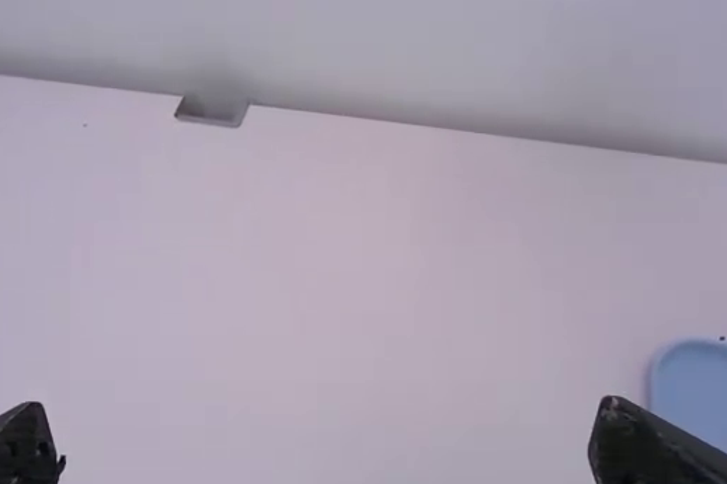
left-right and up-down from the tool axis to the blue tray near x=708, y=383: Right: 9.6 inches, down: 6.5 inches
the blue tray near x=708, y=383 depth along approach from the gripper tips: 7.7 inches
